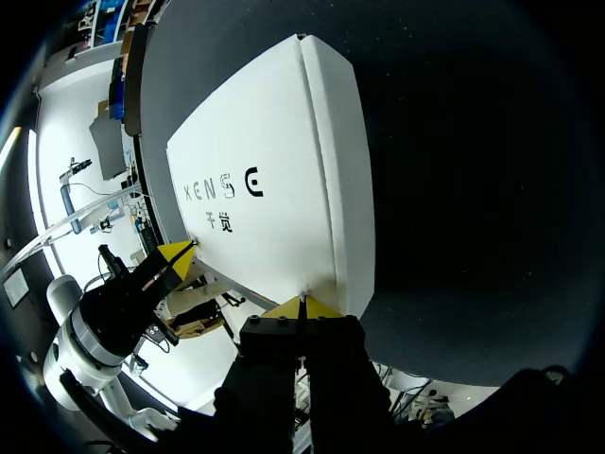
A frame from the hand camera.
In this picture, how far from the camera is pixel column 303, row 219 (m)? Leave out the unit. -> 0.083
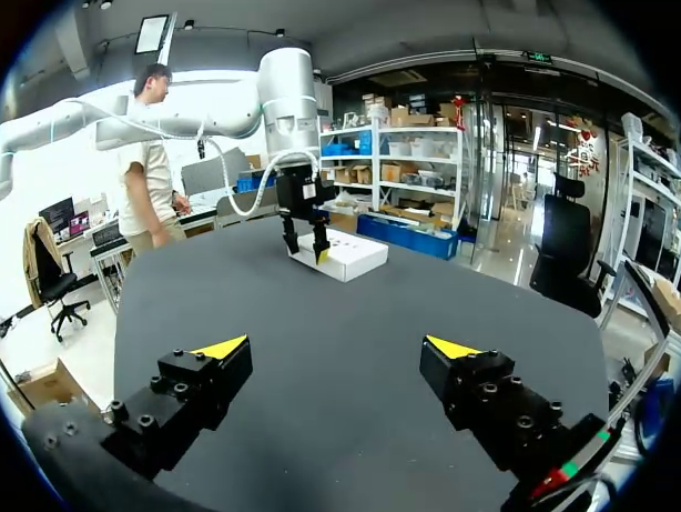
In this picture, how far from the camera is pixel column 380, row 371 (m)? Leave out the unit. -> 0.247
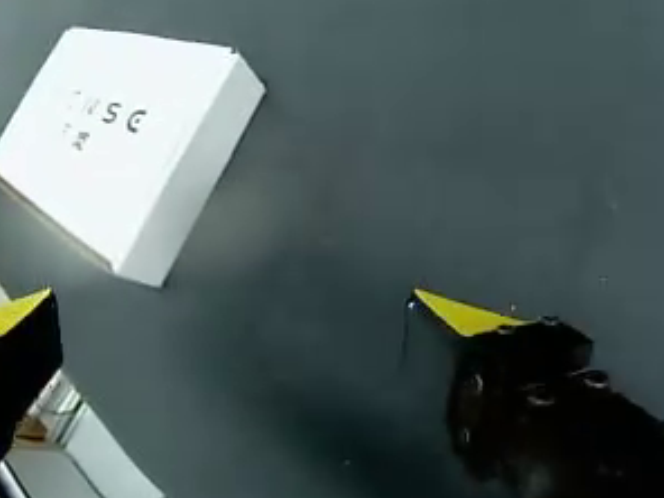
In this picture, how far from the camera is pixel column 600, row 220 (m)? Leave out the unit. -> 0.191
